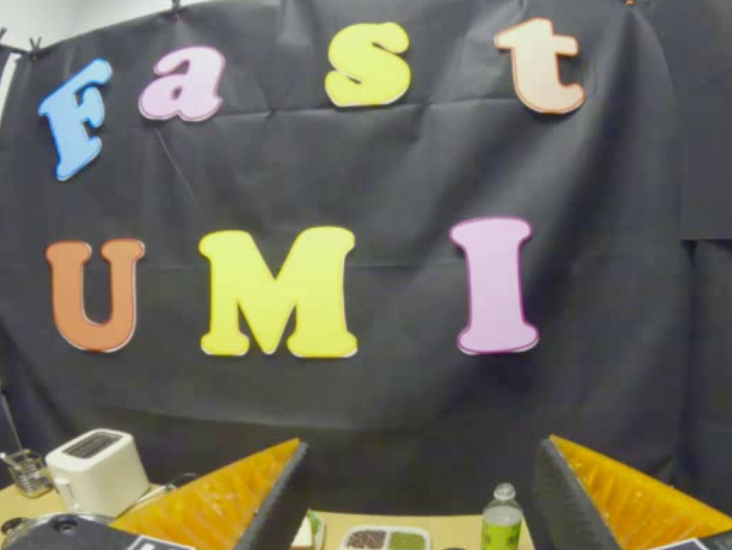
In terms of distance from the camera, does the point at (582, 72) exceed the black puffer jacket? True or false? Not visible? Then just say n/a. n/a
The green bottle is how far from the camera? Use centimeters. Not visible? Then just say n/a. 55
